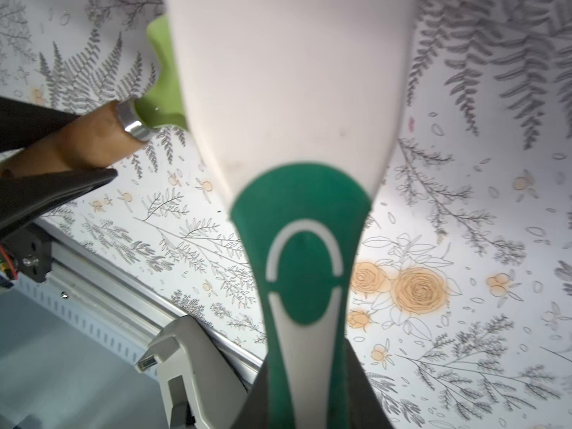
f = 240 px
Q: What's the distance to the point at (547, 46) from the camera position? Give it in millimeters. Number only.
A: 113
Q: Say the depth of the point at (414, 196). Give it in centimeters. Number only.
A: 15.6
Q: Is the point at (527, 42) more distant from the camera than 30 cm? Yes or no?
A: No.
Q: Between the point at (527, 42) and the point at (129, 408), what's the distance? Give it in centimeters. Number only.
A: 55.8
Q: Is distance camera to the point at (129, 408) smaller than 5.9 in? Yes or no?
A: No.
